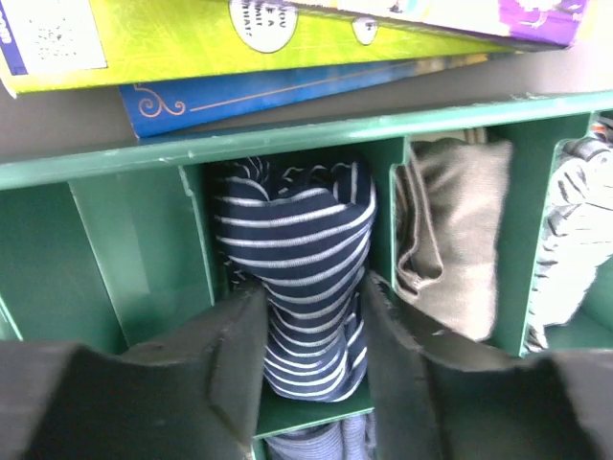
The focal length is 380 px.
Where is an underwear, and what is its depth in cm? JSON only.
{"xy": [297, 278], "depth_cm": 11.7}
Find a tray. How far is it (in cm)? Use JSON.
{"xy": [287, 144], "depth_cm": 8.8}
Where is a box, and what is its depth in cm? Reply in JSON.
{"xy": [239, 38], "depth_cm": 12.4}
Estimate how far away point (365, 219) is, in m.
0.11
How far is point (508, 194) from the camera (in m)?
0.14
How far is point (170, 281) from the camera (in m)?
0.18
